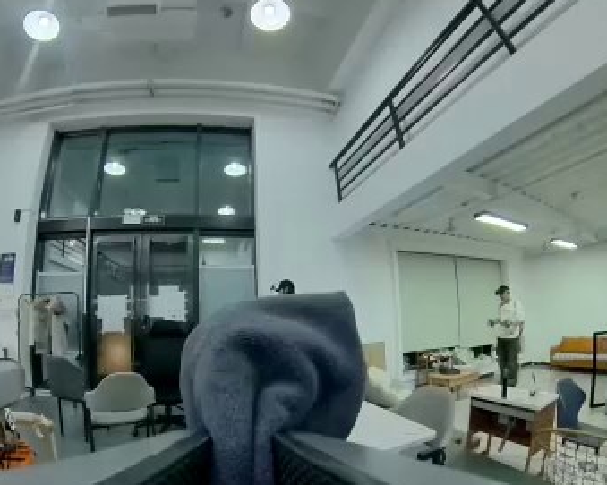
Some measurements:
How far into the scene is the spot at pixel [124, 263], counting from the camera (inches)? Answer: 131.7 inches.
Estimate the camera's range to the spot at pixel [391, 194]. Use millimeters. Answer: 3032 millimeters.
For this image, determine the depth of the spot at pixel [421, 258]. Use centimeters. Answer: 493.7 centimeters.
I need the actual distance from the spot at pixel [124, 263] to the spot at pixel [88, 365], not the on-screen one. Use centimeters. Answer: 156.8 centimeters.
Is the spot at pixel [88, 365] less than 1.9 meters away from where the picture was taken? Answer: No.
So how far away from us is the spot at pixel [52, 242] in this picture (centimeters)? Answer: 306.3 centimeters.
